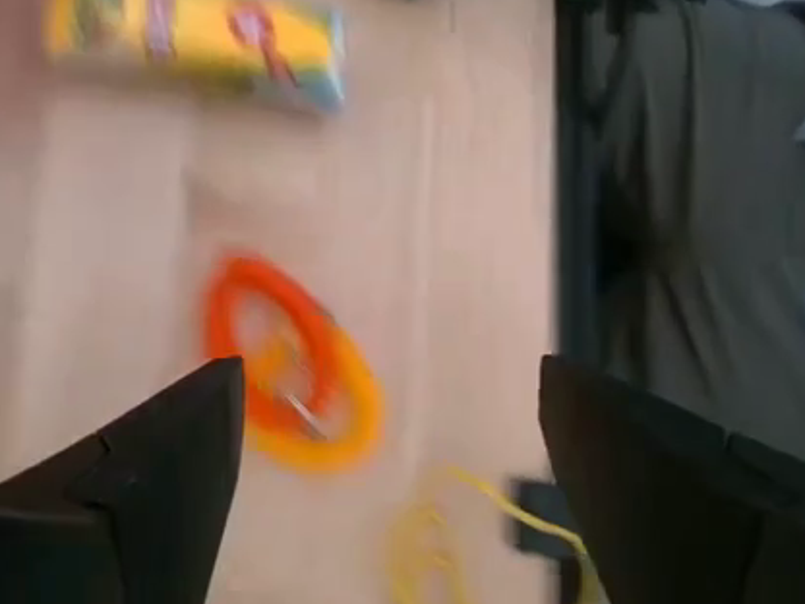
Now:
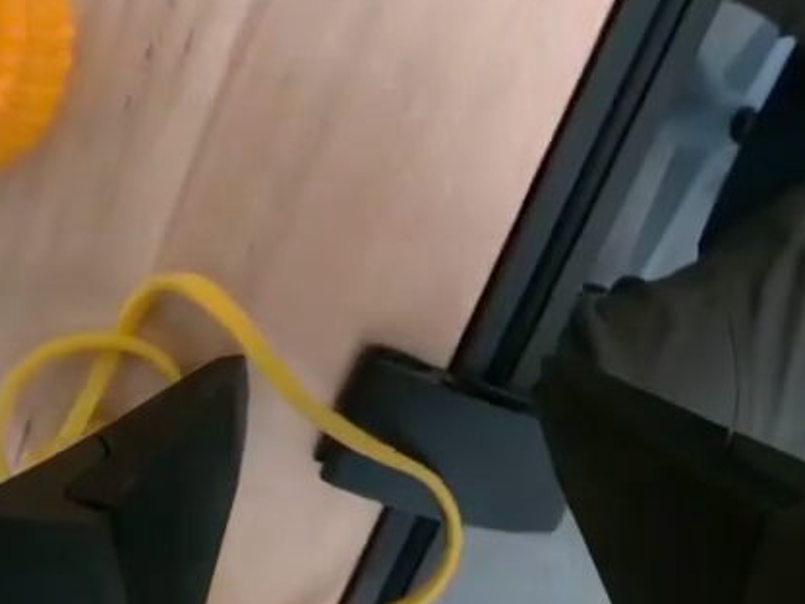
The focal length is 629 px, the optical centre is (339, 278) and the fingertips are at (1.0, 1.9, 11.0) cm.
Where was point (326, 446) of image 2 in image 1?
[516, 537]
